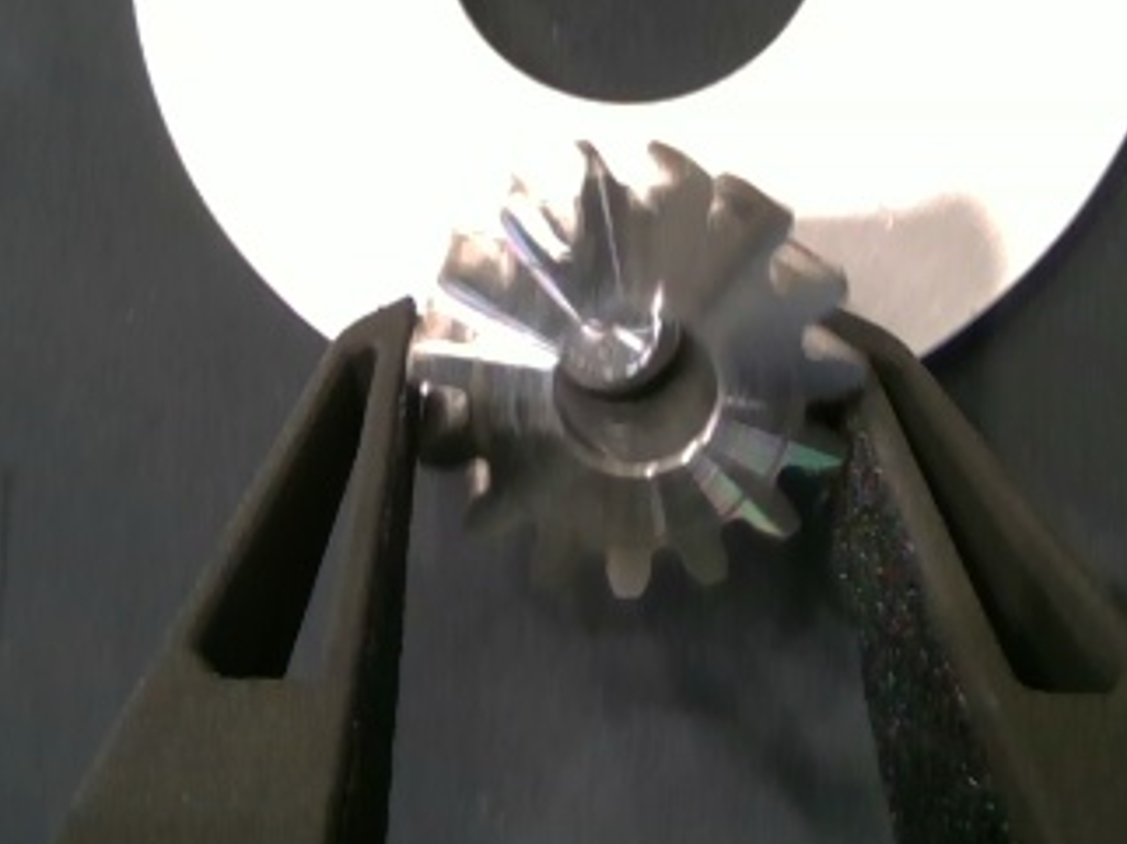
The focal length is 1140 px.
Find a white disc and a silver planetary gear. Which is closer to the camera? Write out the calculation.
White disc: at (925, 117), depth ≈ 15.3 cm
Silver planetary gear: at (631, 355), depth ≈ 10.3 cm
Depths: 10.3 < 15.3
Closer: silver planetary gear
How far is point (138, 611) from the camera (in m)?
0.170
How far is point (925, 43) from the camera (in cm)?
15.2
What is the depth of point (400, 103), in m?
0.160
